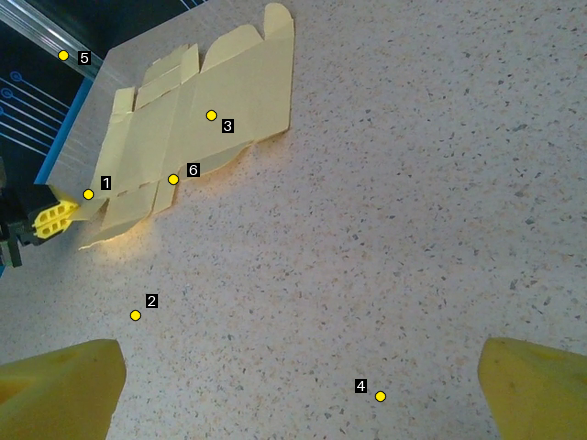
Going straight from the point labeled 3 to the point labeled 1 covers 0.240 meters.
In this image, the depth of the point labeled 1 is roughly 0.510 meters.
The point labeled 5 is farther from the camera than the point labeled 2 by 0.357 meters.
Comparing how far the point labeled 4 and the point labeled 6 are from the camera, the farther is the point labeled 6.
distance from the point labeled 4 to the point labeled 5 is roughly 0.837 meters
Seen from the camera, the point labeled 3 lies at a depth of 0.408 meters.
